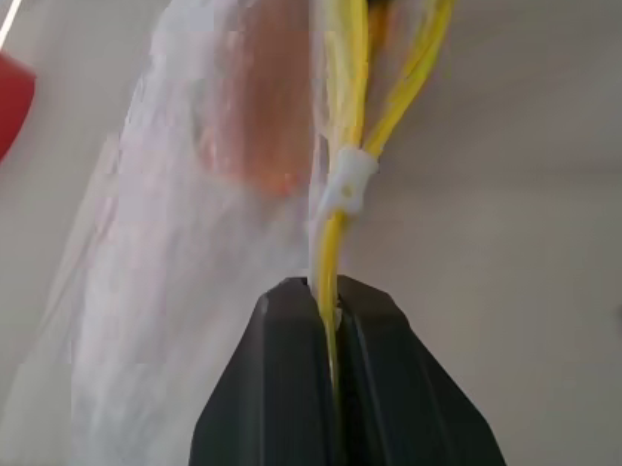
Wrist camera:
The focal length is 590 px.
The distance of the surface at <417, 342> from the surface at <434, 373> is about 0.2 in.
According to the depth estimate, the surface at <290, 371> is 2.6 in from the camera.
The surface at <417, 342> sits 2.9 in from the camera.
